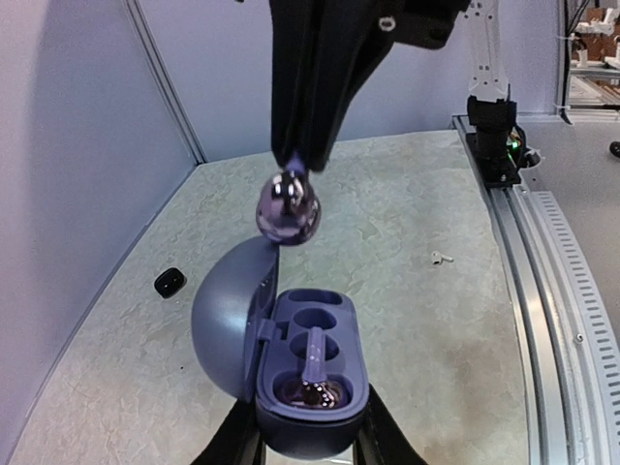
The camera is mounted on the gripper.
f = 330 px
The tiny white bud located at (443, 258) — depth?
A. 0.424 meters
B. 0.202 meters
A. 0.424 meters
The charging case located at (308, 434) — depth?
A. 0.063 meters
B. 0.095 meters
A. 0.063 meters
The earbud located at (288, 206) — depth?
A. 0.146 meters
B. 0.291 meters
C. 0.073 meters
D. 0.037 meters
C. 0.073 meters
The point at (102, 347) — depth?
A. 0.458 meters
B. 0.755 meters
A. 0.458 meters
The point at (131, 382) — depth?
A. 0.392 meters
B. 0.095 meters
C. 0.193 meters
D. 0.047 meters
A. 0.392 meters
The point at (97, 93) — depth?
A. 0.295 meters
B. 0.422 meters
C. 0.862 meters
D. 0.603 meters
D. 0.603 meters
